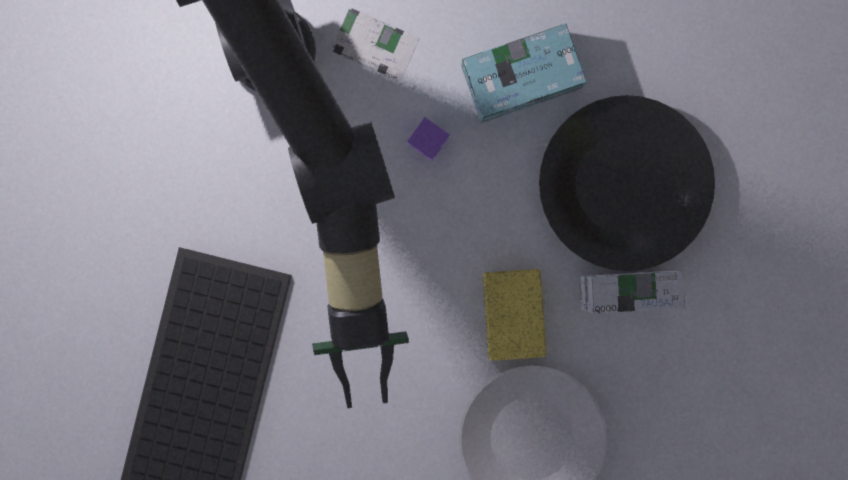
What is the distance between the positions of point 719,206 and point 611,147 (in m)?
0.14

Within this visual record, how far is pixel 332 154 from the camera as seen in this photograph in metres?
1.67

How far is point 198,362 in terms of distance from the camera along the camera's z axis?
204.4 centimetres

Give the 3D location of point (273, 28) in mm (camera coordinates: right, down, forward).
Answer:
(-131, -185, 1601)

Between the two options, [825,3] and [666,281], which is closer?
[666,281]

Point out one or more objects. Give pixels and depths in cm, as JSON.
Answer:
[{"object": "box", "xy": [632, 291], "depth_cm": 188.5}, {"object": "sponge", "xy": [514, 314], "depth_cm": 202.7}]

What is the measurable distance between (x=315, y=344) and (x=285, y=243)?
32.1cm

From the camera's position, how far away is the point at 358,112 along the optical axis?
6.773ft

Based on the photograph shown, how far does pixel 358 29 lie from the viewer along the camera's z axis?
2.06 metres

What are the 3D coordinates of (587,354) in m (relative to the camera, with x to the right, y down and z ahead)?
(0.184, 0.129, 2.058)

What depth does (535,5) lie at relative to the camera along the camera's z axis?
206.5 cm

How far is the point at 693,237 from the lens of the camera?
2035 millimetres

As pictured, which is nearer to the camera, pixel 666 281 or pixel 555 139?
pixel 666 281

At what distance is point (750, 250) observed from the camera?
2.06 metres

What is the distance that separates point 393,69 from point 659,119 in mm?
303

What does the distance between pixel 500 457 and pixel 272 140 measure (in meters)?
0.44

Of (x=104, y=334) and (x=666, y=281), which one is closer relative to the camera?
(x=666, y=281)

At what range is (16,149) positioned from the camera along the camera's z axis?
6.779 feet
